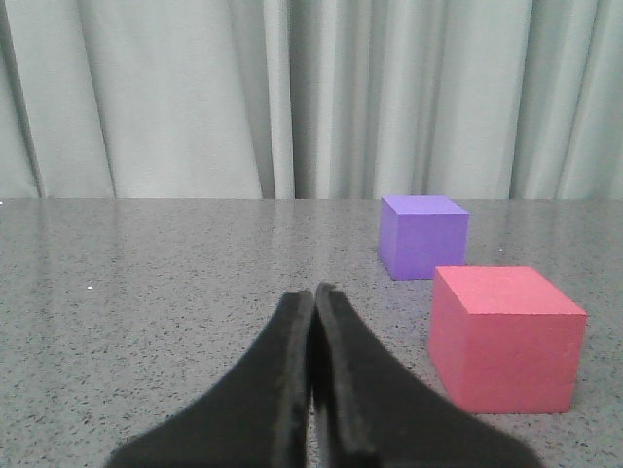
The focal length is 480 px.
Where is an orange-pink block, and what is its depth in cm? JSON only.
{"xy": [507, 333], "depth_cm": 23.9}
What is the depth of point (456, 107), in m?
0.662
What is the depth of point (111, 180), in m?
0.653
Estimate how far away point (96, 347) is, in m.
0.305
